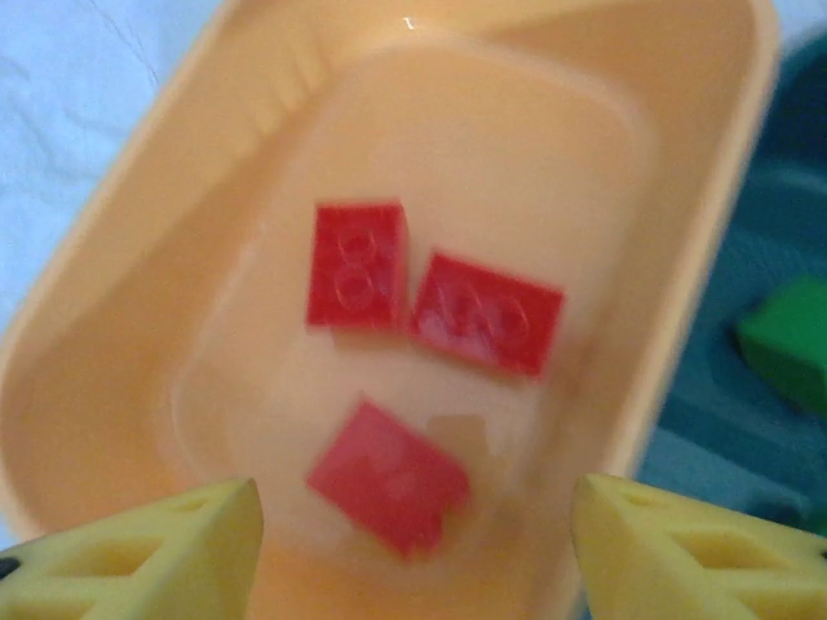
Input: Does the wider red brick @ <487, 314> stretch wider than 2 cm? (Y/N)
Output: Y
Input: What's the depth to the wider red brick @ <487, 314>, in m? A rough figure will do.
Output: 0.17 m
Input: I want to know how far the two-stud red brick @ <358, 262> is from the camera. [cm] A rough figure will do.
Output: 18 cm
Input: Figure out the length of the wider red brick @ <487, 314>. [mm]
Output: 46 mm
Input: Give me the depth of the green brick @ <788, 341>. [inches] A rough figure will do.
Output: 6 in
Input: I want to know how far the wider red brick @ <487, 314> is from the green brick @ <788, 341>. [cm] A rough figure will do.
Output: 10 cm
